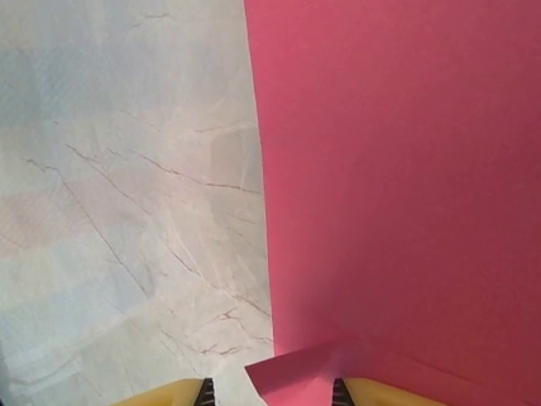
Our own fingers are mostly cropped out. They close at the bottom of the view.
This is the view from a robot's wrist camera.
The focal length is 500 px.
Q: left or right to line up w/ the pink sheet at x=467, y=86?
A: right
